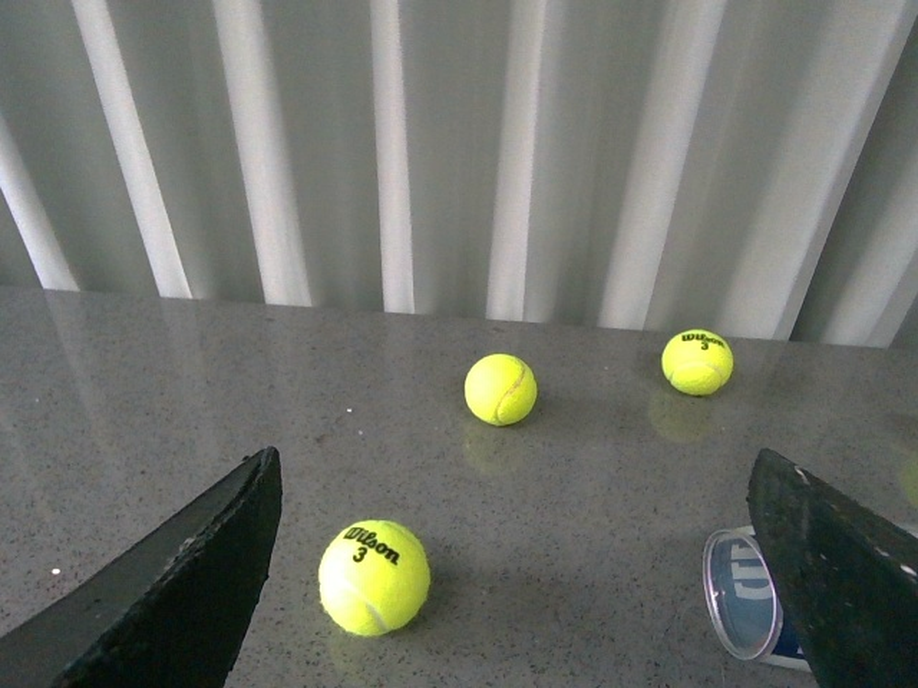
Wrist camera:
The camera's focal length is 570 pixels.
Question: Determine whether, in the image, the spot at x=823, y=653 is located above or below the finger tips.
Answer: In the image, the spot at x=823, y=653 is below the finger tips.

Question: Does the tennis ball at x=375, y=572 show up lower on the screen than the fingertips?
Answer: Yes.

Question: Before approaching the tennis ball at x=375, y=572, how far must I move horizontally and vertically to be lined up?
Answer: Roughly 0.057 m to the left and 0.206 m down.

